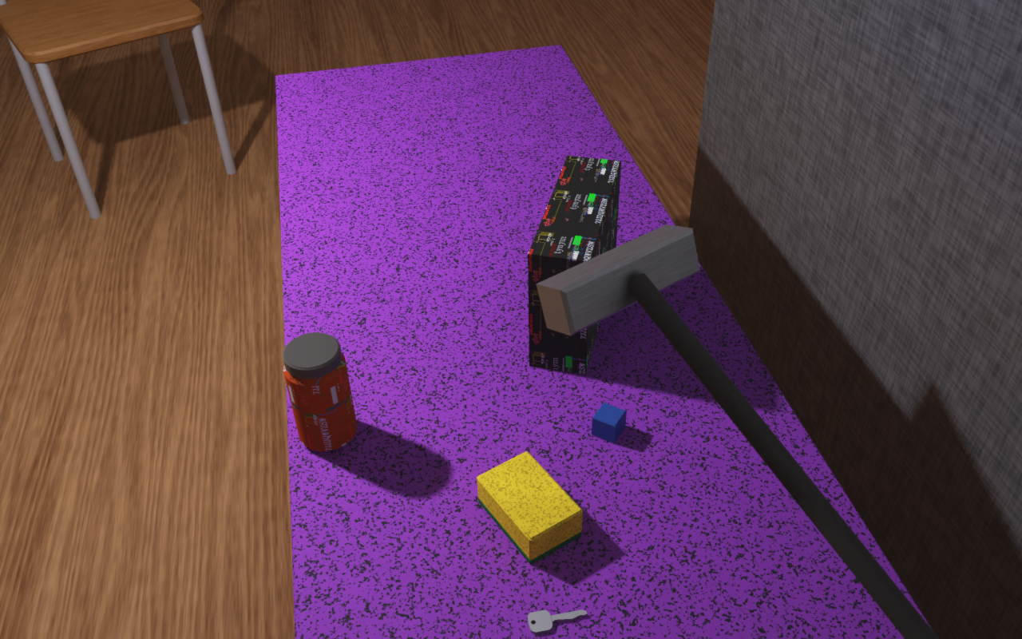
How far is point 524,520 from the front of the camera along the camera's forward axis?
837 mm

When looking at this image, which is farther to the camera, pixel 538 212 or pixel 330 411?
pixel 538 212

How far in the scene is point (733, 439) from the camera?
37.72 inches

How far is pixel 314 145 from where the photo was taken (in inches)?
57.63

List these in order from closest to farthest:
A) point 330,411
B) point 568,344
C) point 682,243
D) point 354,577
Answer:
1. point 682,243
2. point 354,577
3. point 330,411
4. point 568,344

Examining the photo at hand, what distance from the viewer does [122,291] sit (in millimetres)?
2217

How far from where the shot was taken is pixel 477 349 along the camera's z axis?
42.39 inches

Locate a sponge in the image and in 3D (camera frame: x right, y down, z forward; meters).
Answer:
(529,507), at (0.017, 0.171, 0.848)

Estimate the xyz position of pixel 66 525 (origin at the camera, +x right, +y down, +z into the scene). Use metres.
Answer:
(-0.799, 0.371, 1.674)

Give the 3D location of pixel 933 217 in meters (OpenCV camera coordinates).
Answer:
(0.545, -0.131, 1.200)

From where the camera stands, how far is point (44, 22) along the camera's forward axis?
7.616 ft

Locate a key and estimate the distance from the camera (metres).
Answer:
(548, 620), 0.796 metres

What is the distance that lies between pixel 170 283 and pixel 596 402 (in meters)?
1.542

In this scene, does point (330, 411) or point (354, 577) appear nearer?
point (354, 577)

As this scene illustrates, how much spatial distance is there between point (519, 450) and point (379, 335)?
0.812 ft

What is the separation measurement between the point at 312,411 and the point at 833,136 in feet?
3.037

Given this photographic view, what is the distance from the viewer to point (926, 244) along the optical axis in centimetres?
122.3

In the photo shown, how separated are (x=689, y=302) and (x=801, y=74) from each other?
1.851ft

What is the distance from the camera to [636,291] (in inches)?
18.68
